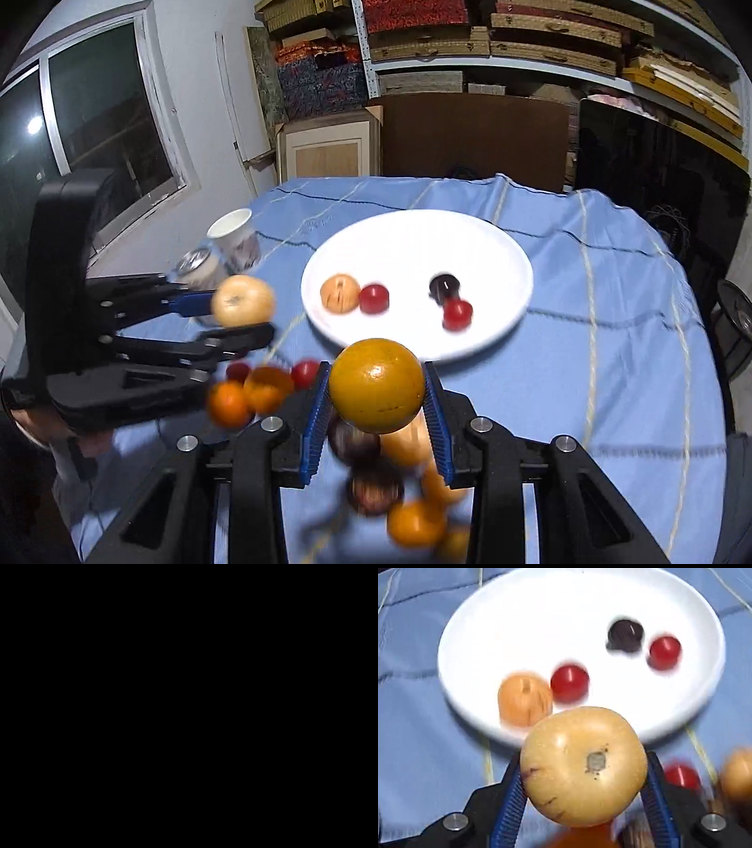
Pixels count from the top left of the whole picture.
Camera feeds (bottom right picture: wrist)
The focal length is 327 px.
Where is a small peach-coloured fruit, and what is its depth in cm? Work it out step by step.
Location: (524, 699)
Edges: (500, 717), (546, 681)
Size in the image = sqrt((546 - 500)^2 + (717 - 681)^2) = 58 px
True size: about 4.3 cm
Distance from the camera = focal length * true size / size in the image = 327 * 4.3 / 58 = 24.2 cm
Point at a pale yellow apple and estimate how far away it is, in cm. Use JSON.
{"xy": [582, 765], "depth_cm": 9.6}
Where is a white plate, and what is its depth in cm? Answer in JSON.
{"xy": [534, 586], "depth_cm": 35.8}
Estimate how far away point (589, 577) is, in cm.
37.0
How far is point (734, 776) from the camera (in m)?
0.188
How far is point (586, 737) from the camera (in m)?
0.101
